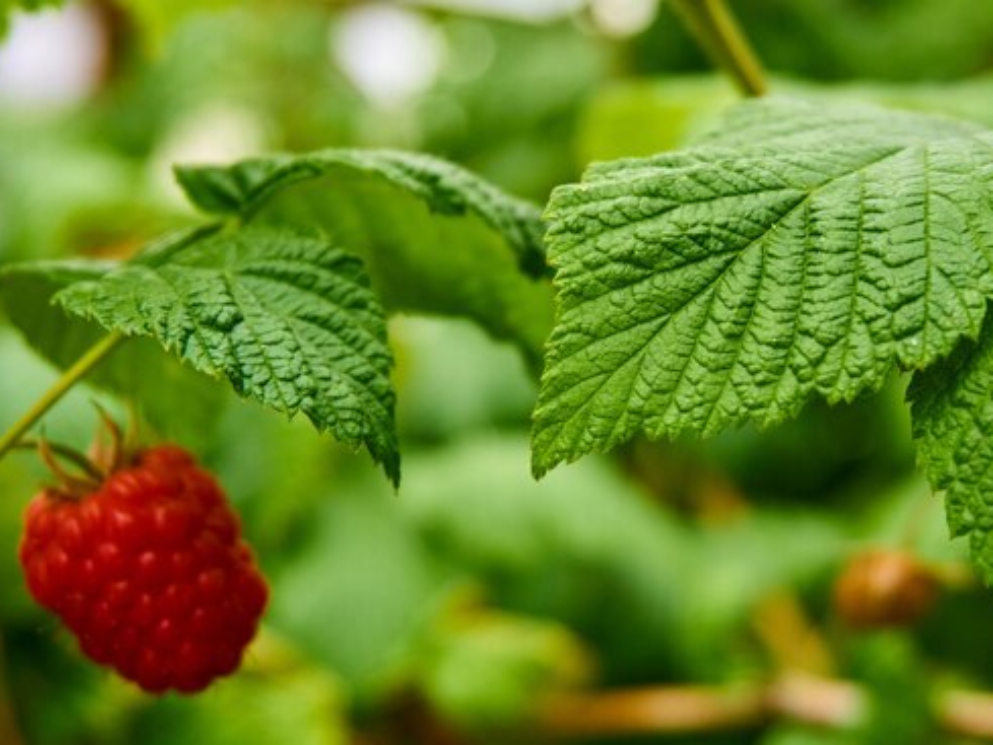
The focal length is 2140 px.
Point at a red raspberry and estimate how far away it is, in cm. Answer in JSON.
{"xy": [147, 571], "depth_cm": 18.1}
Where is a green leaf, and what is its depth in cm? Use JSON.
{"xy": [790, 262], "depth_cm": 16.2}
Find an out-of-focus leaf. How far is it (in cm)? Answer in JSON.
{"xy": [961, 98], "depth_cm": 24.4}
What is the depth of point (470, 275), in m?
0.192
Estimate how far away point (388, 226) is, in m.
0.192
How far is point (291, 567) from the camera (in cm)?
34.2
